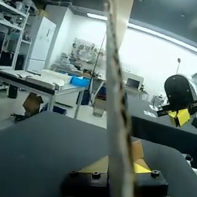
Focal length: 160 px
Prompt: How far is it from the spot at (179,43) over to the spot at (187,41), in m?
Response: 0.27 meters.

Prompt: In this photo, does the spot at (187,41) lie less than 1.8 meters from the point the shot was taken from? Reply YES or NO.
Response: NO.

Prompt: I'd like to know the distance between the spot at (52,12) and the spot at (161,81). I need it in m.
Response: 3.88 meters.

